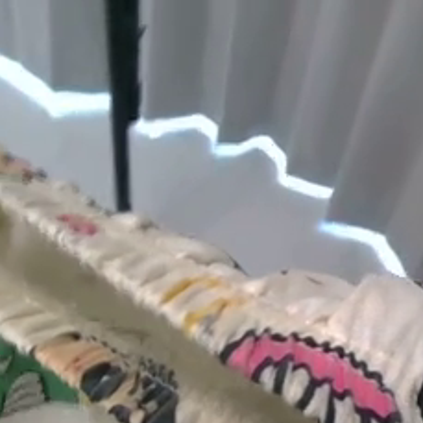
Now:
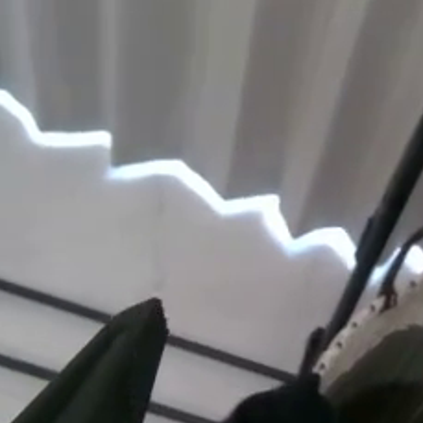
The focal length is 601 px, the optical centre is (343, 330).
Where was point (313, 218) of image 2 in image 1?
out of view
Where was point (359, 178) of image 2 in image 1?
out of view
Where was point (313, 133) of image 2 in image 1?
out of view
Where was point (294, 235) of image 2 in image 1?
out of view
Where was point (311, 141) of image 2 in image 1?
out of view
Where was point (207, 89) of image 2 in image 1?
out of view
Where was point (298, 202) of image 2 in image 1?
out of view
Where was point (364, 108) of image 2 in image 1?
out of view
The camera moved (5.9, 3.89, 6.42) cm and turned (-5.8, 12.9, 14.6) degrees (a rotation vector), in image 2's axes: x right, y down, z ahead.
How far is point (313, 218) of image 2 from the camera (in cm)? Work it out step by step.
In image 1: out of view, so can't triangulate
Depth by eye ≈ 135.0 cm
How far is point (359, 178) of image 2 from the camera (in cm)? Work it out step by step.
In image 1: out of view, so can't triangulate
Depth by eye ≈ 129.8 cm
